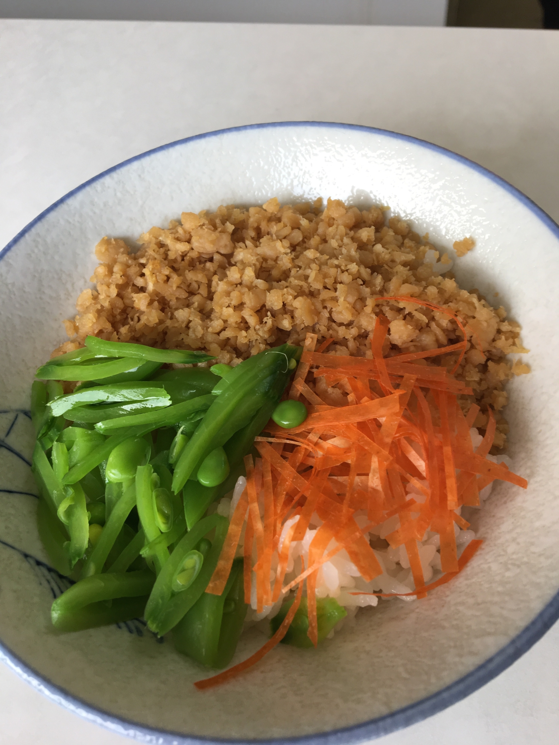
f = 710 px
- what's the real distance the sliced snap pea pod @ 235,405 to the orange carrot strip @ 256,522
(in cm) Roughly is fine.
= 3
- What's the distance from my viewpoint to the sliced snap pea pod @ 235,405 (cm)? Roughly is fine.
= 17
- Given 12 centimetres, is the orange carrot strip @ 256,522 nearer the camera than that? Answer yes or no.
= no
